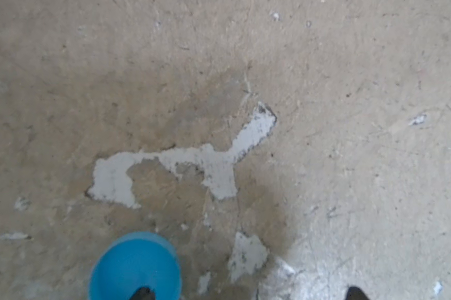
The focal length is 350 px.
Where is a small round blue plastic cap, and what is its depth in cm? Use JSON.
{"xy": [133, 279], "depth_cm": 9.9}
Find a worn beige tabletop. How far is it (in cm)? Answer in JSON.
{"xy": [404, 23], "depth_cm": 13.2}
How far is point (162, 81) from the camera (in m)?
0.112
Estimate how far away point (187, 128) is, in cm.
11.3
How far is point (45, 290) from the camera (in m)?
0.103
